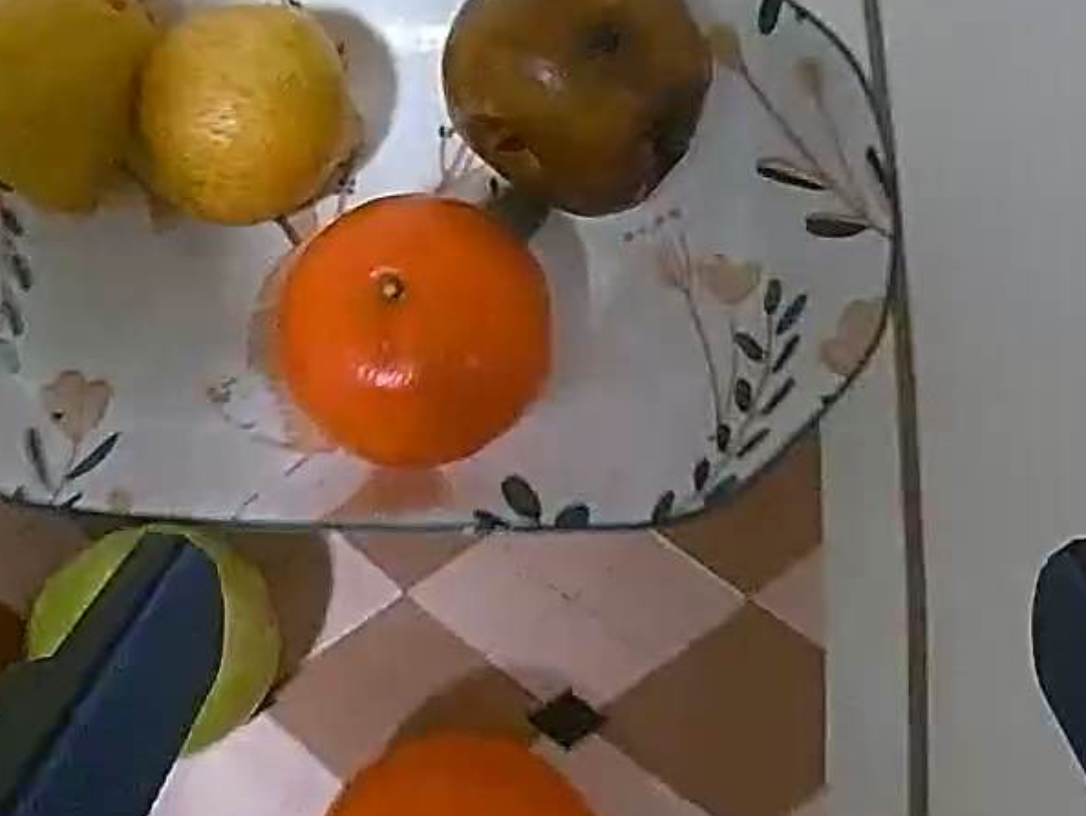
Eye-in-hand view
- The brown pear at (578, 79) to the orange at (417, 326), how far?
- 0.062 m
- need width of the orange
- 0.063 m
